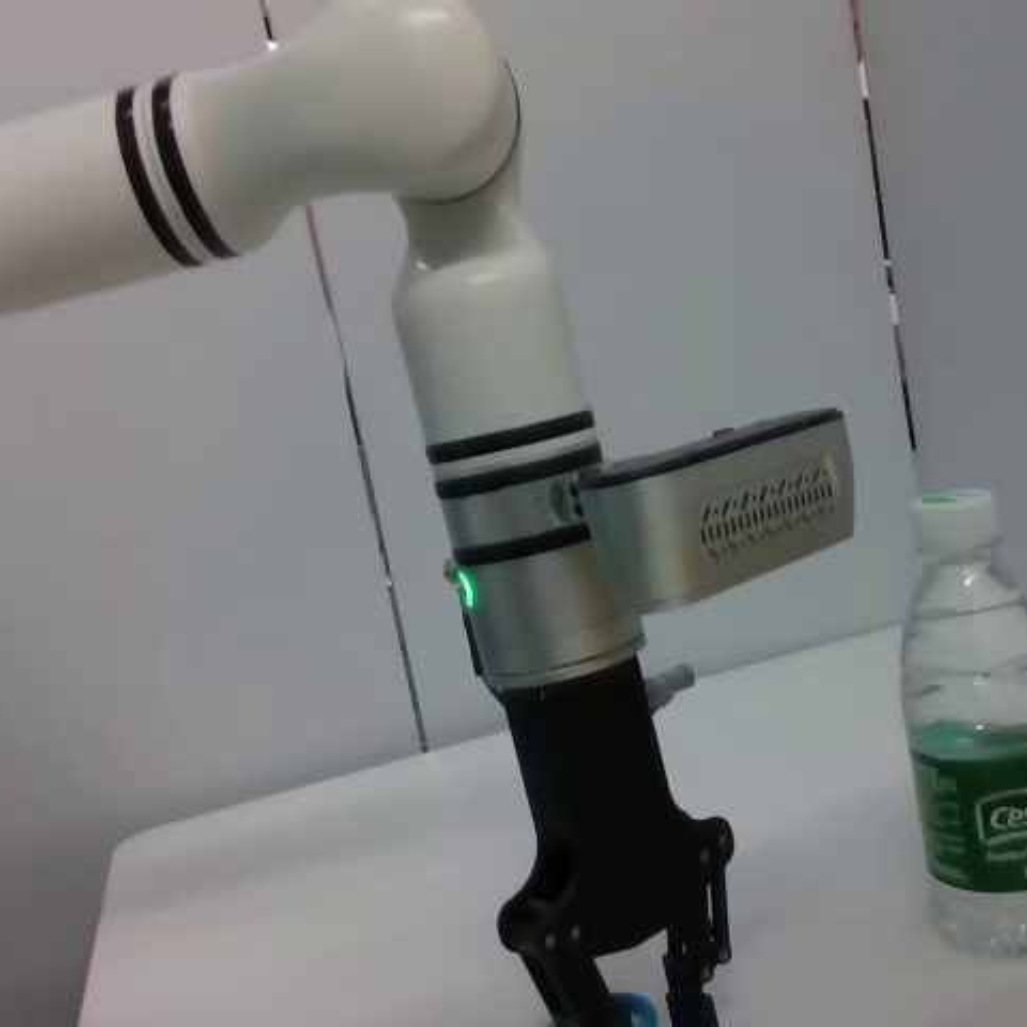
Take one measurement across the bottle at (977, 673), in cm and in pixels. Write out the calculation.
Real size ≈ 17.9 cm
Edge pixels: (956, 493), (1011, 954)
Apparent size = sqrt((1011 - 956)^2 + (954 - 493)^2) = 464 px
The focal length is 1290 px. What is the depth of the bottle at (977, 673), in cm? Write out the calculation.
Distance from the camera = focal length * real size / apparent size = 1290 * 17.9 / 464 = 49.8 cm
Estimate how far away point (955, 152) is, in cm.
85.9
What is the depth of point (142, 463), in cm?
84.4
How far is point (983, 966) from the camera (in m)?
0.509
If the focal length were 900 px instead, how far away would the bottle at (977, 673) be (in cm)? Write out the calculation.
Distance from the camera = focal length * real size / apparent size = 900 * 17.9 / 464 = 34.7 cm
